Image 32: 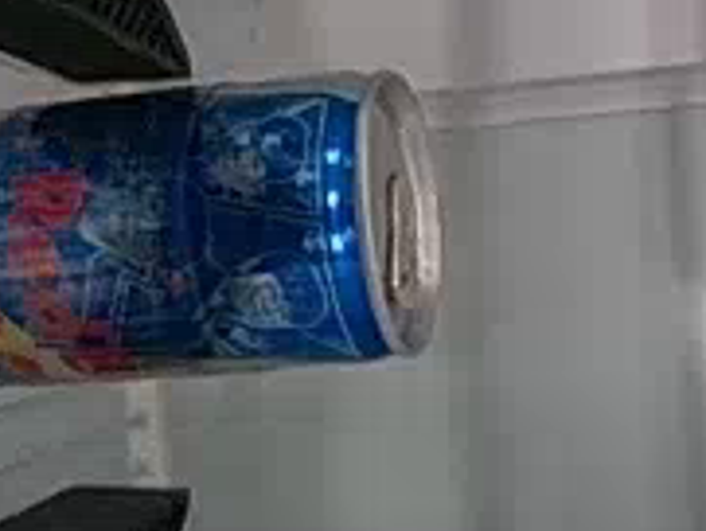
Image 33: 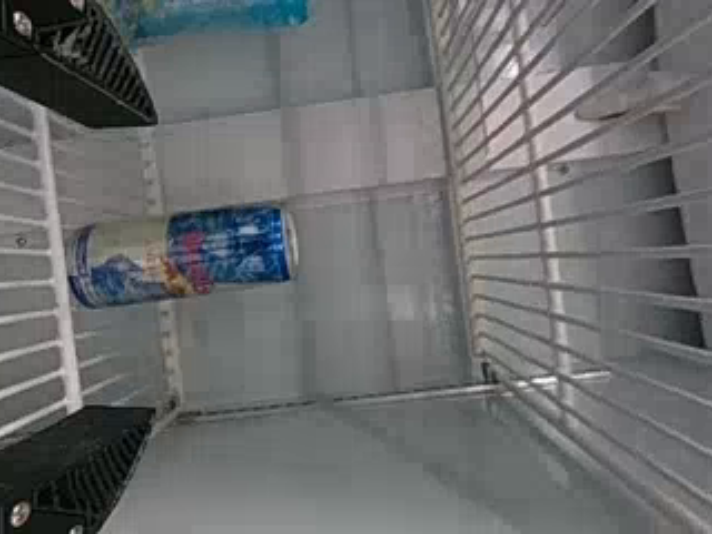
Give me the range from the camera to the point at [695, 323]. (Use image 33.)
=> Around 46.0 cm
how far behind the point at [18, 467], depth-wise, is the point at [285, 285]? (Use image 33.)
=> Around 33.9 cm
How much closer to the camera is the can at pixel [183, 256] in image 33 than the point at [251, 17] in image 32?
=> 4.5 cm
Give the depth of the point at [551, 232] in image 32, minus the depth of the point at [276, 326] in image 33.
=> -15.7 cm
